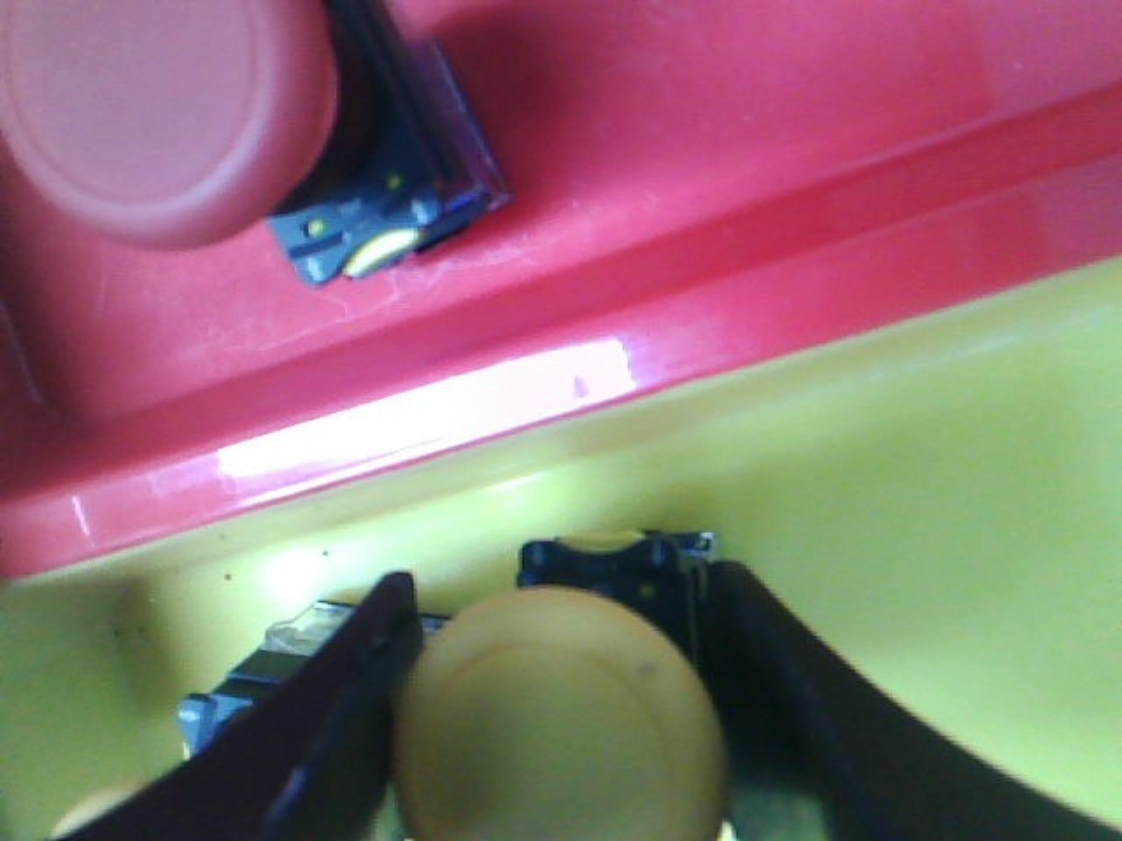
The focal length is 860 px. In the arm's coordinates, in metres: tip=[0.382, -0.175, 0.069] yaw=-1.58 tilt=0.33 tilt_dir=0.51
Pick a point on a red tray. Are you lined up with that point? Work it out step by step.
Red tray: at (749, 183)
Going straight down, the gripper lands at: (577, 637)
Offset right in the image ≈ 0.024 m
Offset up in the image ≈ 0.066 m
Image right, in the arm's axes = (cos(yaw), sin(yaw)) = (cos(-1.58), sin(-1.58)) = (-0.009, -1.000)
Image up, in the arm's axes = (-sin(yaw), cos(yaw)) = (1.000, -0.009)
Move = offset right × image right + offset up × image up = 0.024 × (-0.009, -1.000) + 0.066 × (1.000, -0.009) = (0.066, -0.025) m
Goal = tip + move = (0.382, -0.175) + (0.066, -0.025) = (0.448, -0.200) m
Length of the move = √(0.066² + (-0.025)²) = 0.071 m
Lined up (within 0.02 m)? 0.071 ≥ 0.02, so no
